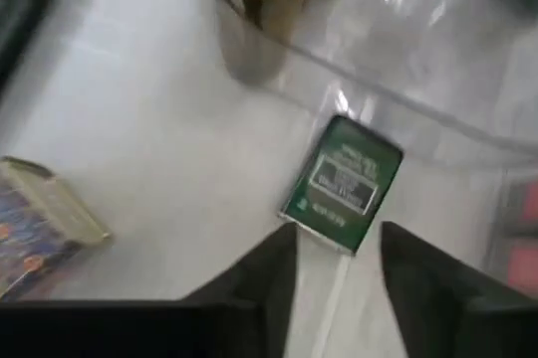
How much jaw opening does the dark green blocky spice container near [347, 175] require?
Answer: 2.3 in.
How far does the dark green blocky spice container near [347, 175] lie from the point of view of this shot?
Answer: 8.5 in.
